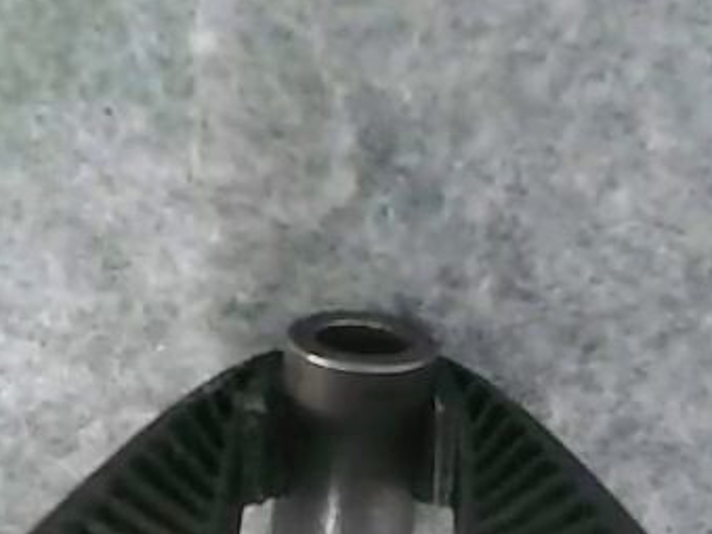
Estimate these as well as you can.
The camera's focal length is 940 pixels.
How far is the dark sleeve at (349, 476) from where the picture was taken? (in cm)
approximately 11.1cm
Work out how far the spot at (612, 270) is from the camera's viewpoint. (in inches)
approximately 4.6in
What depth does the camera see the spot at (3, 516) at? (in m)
approximately 0.136m
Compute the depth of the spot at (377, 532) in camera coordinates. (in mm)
approximately 114mm
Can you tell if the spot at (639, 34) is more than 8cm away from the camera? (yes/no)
yes
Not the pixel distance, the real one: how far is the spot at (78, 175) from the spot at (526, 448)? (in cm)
approximately 6.4cm
